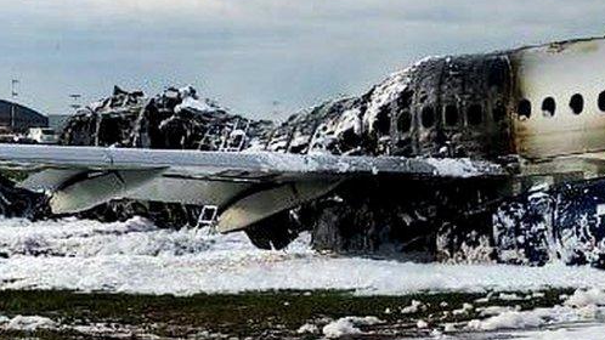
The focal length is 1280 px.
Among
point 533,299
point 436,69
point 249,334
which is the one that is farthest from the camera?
point 436,69

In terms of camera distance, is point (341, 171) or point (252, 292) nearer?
point (252, 292)

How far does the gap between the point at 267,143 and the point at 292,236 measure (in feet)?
8.04

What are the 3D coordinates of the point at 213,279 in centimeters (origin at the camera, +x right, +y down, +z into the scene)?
(-112, 139, 1629)

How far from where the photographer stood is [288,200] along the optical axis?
18.9 m

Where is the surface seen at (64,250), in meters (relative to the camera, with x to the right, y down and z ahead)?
(-3.99, 1.37, 22.01)

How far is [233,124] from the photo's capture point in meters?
25.0

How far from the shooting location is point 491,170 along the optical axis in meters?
18.1

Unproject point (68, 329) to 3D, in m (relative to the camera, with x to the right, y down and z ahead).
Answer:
(-2.09, 1.44, 11.70)

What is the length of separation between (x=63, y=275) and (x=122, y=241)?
6229 millimetres

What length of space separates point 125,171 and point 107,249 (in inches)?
221

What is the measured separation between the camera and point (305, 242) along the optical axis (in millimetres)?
20854

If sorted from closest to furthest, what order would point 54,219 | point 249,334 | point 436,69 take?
point 249,334 < point 436,69 < point 54,219

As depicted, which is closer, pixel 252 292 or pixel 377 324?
pixel 377 324

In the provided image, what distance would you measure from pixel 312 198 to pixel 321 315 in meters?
6.32

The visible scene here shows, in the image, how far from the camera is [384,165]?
58.8 feet

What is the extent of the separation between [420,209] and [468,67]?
8.04 feet

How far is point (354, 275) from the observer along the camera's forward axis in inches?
632

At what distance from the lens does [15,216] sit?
105ft

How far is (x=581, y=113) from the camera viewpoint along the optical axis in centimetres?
1792

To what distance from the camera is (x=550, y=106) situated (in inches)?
720

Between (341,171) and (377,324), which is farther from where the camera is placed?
(341,171)

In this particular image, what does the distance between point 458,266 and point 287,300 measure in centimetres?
341
